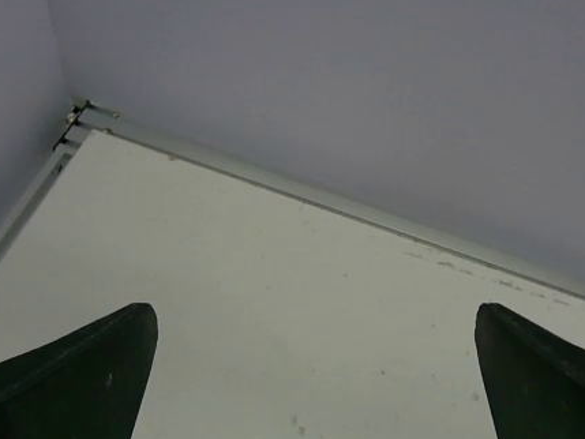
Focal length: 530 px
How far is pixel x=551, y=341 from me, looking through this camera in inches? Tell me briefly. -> 4.1 inches or so.
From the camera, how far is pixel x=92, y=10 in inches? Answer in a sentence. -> It's about 21.7 inches away.
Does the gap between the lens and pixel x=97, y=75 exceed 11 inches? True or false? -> true
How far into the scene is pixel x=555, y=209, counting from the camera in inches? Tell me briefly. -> Roughly 22.1 inches.
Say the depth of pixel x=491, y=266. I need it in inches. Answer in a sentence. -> That's 23.7 inches.
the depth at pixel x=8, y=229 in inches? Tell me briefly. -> Around 21.4 inches.
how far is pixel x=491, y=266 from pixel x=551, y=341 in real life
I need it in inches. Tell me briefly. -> Roughly 20.9 inches.
